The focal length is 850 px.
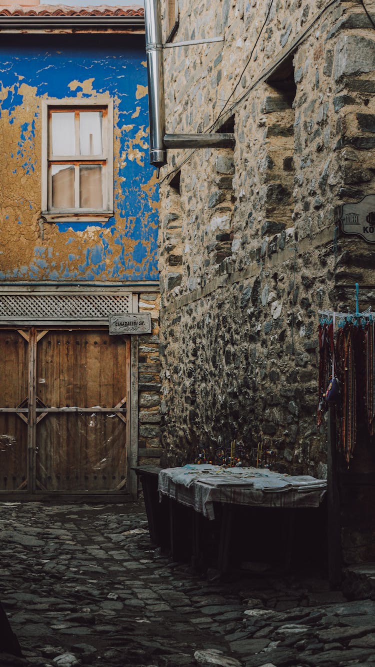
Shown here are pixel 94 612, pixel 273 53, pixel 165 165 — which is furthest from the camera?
pixel 165 165

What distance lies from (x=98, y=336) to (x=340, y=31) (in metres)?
6.63

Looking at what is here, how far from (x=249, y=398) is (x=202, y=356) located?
1.79 meters

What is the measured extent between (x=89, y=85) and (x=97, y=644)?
8519 millimetres

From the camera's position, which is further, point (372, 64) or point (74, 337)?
point (74, 337)

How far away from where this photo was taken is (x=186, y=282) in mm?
9836

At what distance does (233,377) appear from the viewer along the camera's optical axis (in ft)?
25.2

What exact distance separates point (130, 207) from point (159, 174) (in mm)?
587

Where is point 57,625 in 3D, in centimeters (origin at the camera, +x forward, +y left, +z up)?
(484, 74, -166)

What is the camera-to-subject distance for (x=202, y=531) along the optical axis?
249 inches

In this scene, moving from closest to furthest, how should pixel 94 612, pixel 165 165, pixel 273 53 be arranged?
pixel 94 612
pixel 273 53
pixel 165 165

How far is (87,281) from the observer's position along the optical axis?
37.0 ft

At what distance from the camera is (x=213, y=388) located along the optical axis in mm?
8391

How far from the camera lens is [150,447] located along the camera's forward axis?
11.2 meters

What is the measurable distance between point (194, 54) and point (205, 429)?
409 centimetres

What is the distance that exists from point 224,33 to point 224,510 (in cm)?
473

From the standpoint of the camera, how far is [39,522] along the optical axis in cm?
930

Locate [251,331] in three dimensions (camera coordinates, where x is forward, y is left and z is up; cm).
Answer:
(716, -54, 1)

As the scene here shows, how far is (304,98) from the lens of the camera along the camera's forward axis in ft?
20.0

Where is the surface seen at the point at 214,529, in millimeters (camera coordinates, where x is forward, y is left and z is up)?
(6238, -197, -1438)

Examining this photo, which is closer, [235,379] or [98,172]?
[235,379]

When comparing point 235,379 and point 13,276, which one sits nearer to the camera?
point 235,379

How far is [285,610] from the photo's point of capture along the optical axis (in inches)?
201
